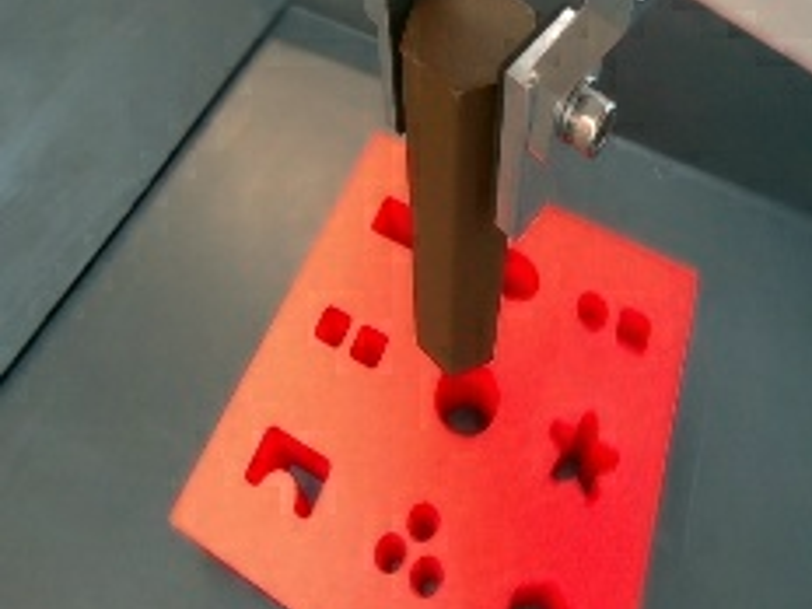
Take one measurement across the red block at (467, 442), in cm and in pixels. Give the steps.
Real size ≈ 22.6 cm
Opposite edges: (263, 340), (648, 533)
Size in the image = √((648 - 263)² + (533 - 340)²) = 431 px
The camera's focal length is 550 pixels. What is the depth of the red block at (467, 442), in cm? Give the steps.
Depth = focal length × real size / size in the image = 550 × 22.6 / 431 = 28.8 cm
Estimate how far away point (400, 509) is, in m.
0.282
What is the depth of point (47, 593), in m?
0.313
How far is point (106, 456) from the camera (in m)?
0.346
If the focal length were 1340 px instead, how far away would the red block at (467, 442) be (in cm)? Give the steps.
Depth = focal length × real size / size in the image = 1340 × 22.6 / 431 = 70.3 cm
